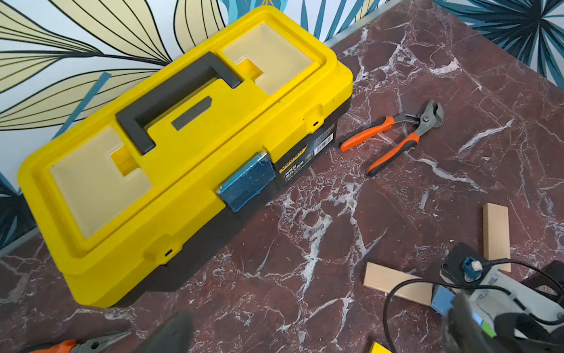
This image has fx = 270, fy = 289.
The camera is separated from the spot at [222, 157] by 10.8 inches.
As for the spot at [331, 112] and the spot at [396, 231], the farther away is the spot at [396, 231].
The distance from the camera to the spot at [56, 93] comes out to 15.1 inches.
The distance from the camera to the spot at [131, 11] comes out to 14.4 inches.
In this photo, of the spot at [25, 338] and the spot at [187, 162], the more distant one is the spot at [25, 338].
Straight-line distance, the spot at [131, 11] to the spot at [331, 112]: 11.1 inches.
